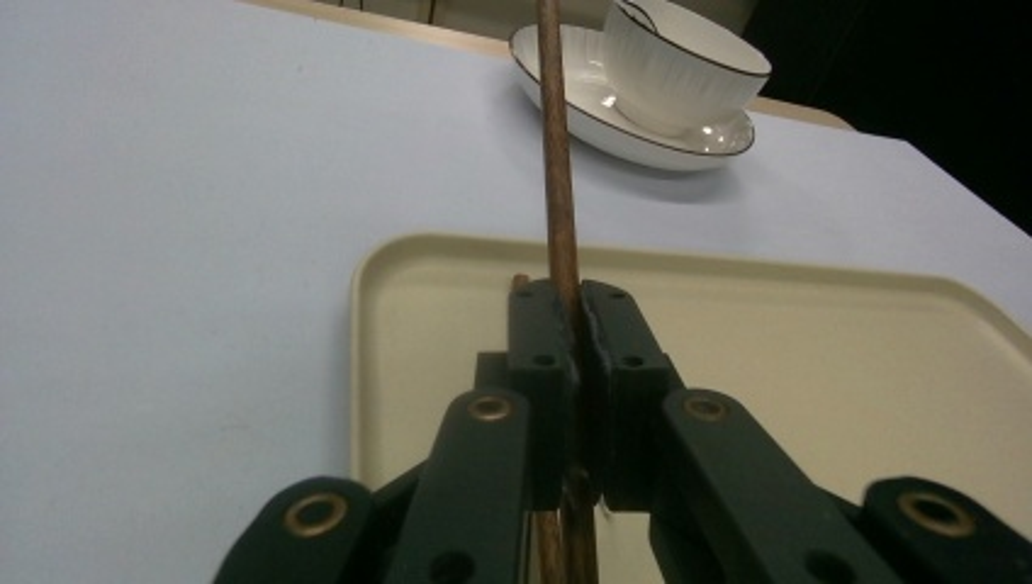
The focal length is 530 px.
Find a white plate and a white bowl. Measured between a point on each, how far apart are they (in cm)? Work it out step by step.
White plate: pixel (629, 137), depth ≈ 30.1 cm
White bowl: pixel (685, 71), depth ≈ 31.1 cm
Offset in the image plane ≈ 5.5 cm
Depth offset = 31.1 − 30.1 = 1.0 cm
Total distance = √(offset in the image plane² + depth offset²) = √(5.5² + 1.0²) = 5.6 cm
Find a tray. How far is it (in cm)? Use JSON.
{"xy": [872, 361], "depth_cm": 26.3}
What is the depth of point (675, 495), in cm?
6.9
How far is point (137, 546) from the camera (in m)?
0.127
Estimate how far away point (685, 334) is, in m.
0.235
